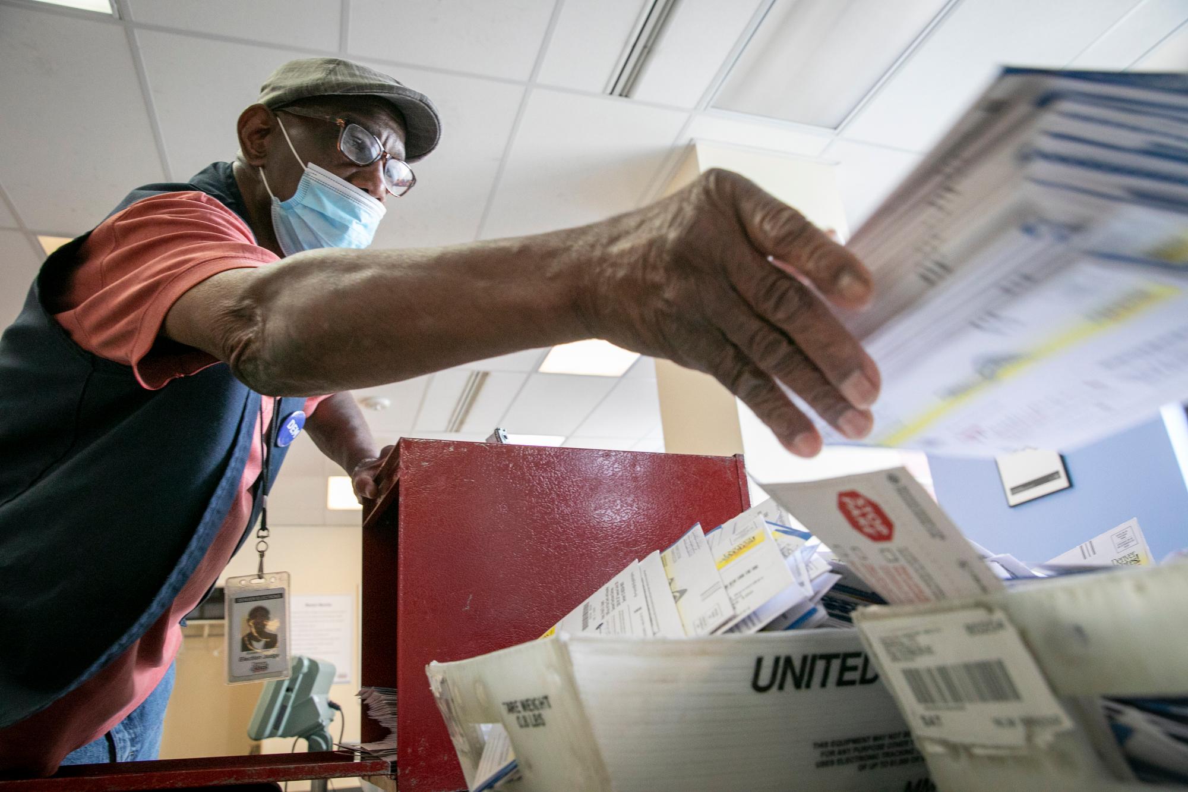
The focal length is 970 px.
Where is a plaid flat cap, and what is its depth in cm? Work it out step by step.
Position in the image: (354, 84)
Edges: (275, 70), (439, 122)
Size in the image = √((439 − 275)² + (122 − 70)²) = 172 px
True size ≈ 22.2 cm
Distance = focal length × true size ÷ size in the image = 970 × 22.2 ÷ 172 = 125.2 cm
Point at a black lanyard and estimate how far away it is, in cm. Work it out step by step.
Position in the image: (262, 479)
Edges: (260, 577), (274, 396)
Size in the image = √((274 − 260)² + (577 − 396)²) = 182 px
True size ≈ 20.9 cm
Distance = focal length × true size ÷ size in the image = 970 × 20.9 ÷ 182 = 111.4 cm
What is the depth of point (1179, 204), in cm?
49.6
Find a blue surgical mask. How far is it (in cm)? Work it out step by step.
Position in the image: (323, 210)
Edges: (264, 188), (378, 225)
Size in the image = √((378 − 264)² + (225 − 188)²) = 120 px
True size ≈ 15.4 cm
Distance = focal length × true size ÷ size in the image = 970 × 15.4 ÷ 120 = 124.5 cm
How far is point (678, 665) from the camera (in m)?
0.575
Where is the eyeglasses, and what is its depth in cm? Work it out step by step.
Position in the image: (366, 151)
Edges: (283, 107), (412, 185)
Size in the image = √((412 − 283)² + (185 − 107)²) = 151 px
True size ≈ 19.9 cm
Distance = focal length × true size ÷ size in the image = 970 × 19.9 ÷ 151 = 127.8 cm
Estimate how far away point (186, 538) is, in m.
0.911
